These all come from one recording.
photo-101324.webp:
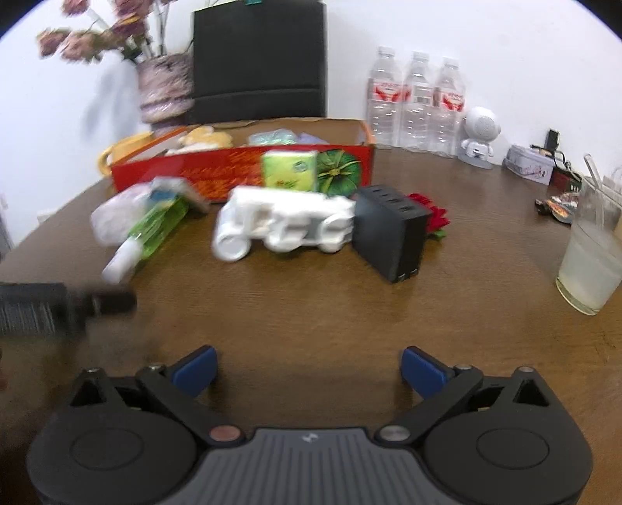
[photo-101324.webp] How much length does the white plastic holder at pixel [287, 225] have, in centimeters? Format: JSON {"estimate_cm": 11.3}
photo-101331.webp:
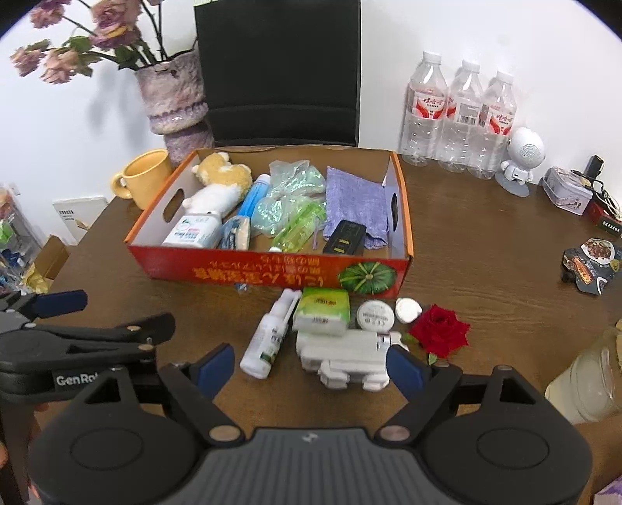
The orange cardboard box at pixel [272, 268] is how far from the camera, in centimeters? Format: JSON {"estimate_cm": 29.6}
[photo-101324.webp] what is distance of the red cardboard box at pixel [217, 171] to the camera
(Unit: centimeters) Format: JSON {"estimate_cm": 28.3}
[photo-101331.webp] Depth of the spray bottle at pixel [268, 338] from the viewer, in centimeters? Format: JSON {"estimate_cm": 26.6}
